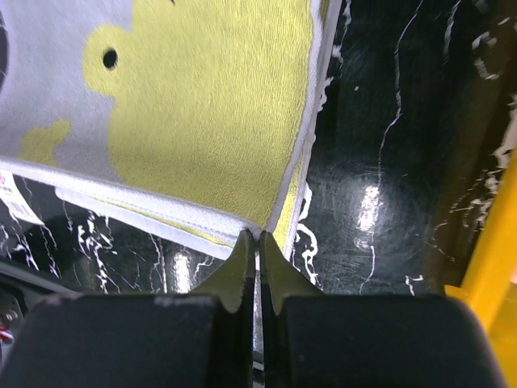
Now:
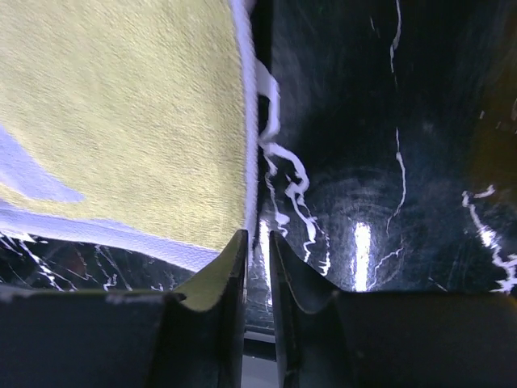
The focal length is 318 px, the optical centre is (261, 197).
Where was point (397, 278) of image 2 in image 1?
hidden
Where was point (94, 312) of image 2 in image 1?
on the gripper
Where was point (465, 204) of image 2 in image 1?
[407, 283]
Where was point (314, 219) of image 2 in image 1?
[316, 275]
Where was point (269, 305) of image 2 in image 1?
hidden
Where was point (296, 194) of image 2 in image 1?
[308, 256]
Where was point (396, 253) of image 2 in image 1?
hidden
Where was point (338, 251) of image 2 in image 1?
hidden
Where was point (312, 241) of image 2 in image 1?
hidden
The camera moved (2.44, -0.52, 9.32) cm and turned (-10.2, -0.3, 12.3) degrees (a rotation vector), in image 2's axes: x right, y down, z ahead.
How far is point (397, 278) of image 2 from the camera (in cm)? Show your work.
In image 1: hidden, so can't triangulate
Depth by eye: about 16.2 cm
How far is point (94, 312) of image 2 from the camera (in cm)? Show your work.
In image 1: it moves with the camera, so can't triangulate
Depth by eye: about 3.3 cm
